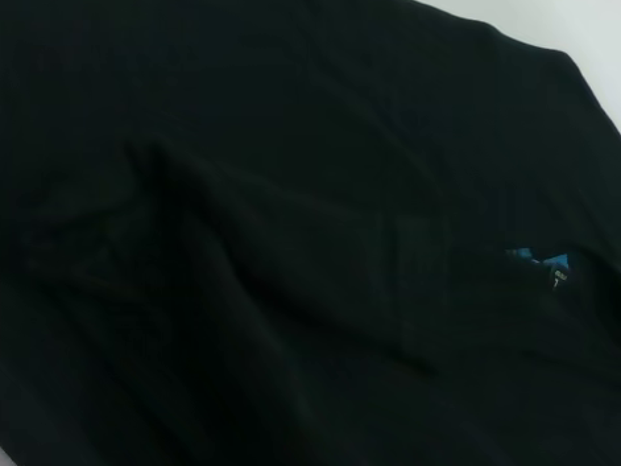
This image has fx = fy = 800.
The distance between the lens and the spot at x=487, y=449 is 29.1 centimetres.
Measured from the camera, the spot at x=40, y=339 is 22.4 centimetres away.
Measured from the camera, the spot at x=593, y=153 is 54.1 centimetres away.
The spot at x=564, y=64 is farther from the camera than the spot at x=335, y=429 by 36.2 centimetres.
The vector from the spot at x=342, y=391 to the spot at x=487, y=449 has a length of 6.0 centimetres.
From the lens, the spot at x=342, y=391 is about 27.4 centimetres away.
The camera is separated from the spot at x=506, y=46 by 58.0 centimetres.
